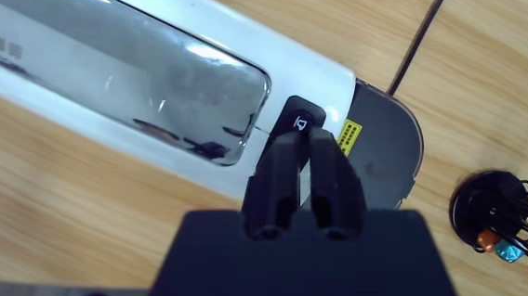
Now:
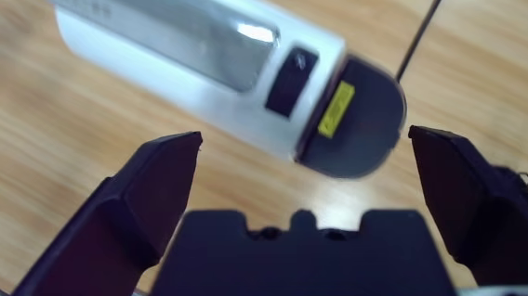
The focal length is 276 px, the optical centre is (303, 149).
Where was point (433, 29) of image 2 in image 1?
[442, 15]
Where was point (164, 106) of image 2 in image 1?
hidden
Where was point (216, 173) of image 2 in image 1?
[195, 185]
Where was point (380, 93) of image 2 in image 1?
[393, 129]
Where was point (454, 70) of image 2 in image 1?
[462, 64]
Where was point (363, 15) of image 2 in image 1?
out of view
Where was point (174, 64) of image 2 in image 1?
[122, 121]
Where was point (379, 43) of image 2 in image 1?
[380, 31]
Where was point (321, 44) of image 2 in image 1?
[326, 90]
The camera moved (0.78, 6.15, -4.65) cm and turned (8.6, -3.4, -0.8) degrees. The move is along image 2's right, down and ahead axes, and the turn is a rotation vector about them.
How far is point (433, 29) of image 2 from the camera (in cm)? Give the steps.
Match in image 1: (442, 15)
Lens distortion: small
Corrected for the turn = (442, 15) rotated by (-8.6, 3.4, 0.8) degrees = (456, 62)
Disparity in y = 62 - 29 = 33 px
Pixels from centre = 62 - 149 = -87 px
Depth = (focal length · move down - pixels from centre · move ahead) / disparity = (276 · 6.15 - (-87) · (-4.65)) / 33 = (1697.4 - 404.55) / 33 = 1292.85 / 33 = 39.2 cm
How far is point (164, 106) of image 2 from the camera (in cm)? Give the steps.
Match in image 1: hidden, so can't triangulate
Estimated depth ≈ 39.7 cm
